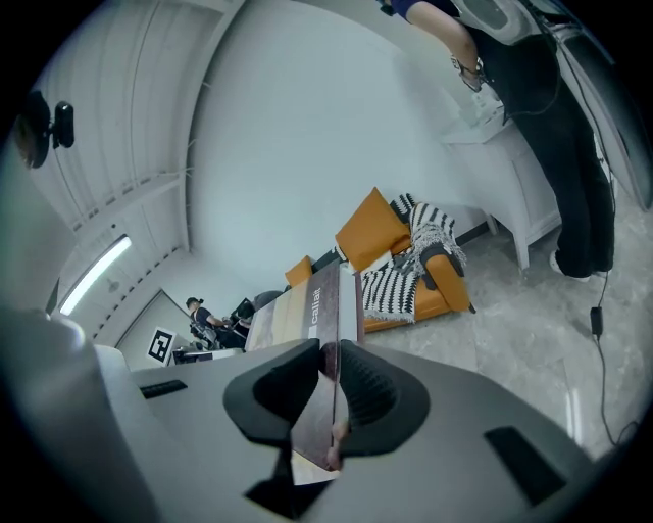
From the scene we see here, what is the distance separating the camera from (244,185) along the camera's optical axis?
4.673 feet

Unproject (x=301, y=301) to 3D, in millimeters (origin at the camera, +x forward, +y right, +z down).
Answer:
(149, -29, 35)

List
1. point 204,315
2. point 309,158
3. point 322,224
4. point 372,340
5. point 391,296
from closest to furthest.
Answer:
point 391,296 < point 309,158 < point 372,340 < point 322,224 < point 204,315

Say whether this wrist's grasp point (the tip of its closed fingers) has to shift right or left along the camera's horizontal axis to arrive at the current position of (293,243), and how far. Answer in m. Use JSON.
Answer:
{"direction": "left", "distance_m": 0.420}

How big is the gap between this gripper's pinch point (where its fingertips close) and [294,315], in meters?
0.051

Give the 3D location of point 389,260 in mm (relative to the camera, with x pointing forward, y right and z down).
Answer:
(1060, 416, -35)

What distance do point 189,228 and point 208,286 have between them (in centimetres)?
129.1

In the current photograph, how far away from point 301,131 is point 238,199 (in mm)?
1098

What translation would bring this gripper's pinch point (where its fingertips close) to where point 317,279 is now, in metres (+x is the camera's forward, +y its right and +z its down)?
(0.042, -0.005, -0.040)

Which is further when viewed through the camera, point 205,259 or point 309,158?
point 205,259

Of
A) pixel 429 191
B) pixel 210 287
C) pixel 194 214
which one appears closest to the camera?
pixel 429 191

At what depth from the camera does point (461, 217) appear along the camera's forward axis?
94.6 cm

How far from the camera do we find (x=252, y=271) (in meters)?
2.473

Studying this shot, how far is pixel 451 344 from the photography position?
70.2 centimetres

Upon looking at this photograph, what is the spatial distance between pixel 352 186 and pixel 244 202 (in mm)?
1254

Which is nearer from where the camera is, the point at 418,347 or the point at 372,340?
the point at 418,347

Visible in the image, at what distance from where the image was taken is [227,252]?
2.414m

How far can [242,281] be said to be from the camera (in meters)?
2.896

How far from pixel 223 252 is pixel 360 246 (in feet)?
8.249

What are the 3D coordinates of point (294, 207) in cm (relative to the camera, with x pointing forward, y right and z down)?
(142.2, -35.0, -56.0)

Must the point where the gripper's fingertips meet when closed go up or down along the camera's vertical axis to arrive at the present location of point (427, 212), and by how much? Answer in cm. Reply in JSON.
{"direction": "up", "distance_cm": 34.8}

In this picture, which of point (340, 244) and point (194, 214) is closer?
point (340, 244)

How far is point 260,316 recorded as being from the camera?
8.63 inches

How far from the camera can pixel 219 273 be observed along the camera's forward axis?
10.188 ft

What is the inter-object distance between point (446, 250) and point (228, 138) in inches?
78.49

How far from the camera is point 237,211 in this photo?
171.2 centimetres

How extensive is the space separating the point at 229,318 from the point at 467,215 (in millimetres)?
3330
